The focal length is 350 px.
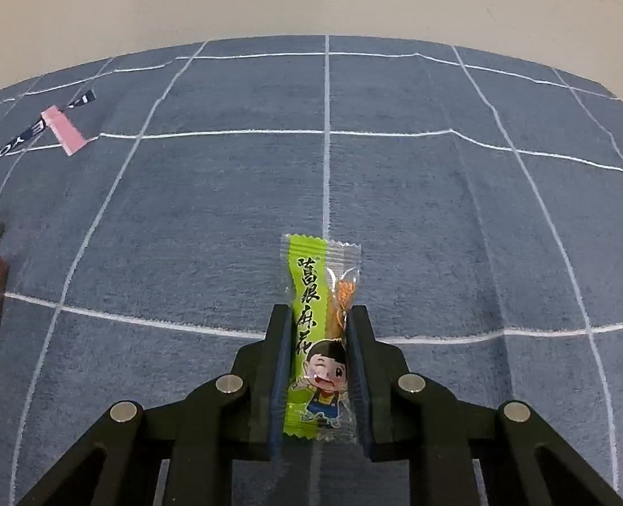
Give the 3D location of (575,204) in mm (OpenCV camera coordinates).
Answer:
(158, -26, 165)

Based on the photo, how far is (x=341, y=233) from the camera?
157 millimetres

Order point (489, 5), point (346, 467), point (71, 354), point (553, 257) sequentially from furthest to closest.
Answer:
point (489, 5) > point (553, 257) > point (71, 354) > point (346, 467)

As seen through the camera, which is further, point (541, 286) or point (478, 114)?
point (478, 114)

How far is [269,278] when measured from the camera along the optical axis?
0.474ft

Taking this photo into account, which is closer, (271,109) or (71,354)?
(71,354)

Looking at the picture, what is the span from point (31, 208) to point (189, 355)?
0.520ft

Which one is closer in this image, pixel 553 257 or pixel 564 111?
pixel 553 257

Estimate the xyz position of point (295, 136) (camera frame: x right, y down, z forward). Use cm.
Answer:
(-1.0, -6.9, 19.9)

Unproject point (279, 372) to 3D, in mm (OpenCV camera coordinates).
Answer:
(-8, 31, 88)

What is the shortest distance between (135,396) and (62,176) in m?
0.164

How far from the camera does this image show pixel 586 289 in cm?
13.3

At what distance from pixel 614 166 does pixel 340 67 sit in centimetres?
23.7

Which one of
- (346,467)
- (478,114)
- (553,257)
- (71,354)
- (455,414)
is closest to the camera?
(455,414)

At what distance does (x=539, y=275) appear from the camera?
0.140 metres

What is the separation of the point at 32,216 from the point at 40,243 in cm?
3.0

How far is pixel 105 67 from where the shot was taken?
295 mm

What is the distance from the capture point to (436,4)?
0.259 meters

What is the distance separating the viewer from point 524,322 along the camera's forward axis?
12.7 cm

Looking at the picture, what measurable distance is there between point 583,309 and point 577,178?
102mm

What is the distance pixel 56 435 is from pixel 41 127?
271 mm

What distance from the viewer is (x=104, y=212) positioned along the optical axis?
6.67 inches

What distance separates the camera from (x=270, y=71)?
251 mm
